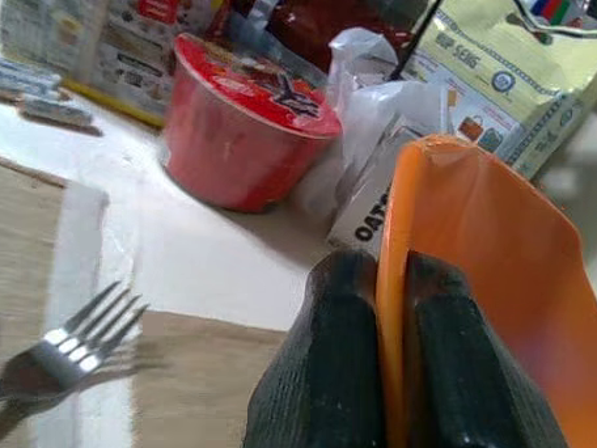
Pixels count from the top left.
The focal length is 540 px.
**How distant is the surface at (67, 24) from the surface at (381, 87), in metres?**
0.205 m.

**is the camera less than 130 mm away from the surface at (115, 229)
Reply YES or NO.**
NO.

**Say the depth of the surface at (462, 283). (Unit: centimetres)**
7.7 cm.

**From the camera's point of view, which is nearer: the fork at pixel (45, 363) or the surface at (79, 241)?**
The fork at pixel (45, 363).

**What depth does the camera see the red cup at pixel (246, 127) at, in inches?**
12.7 in.

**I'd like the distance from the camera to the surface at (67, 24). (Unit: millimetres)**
350 mm.

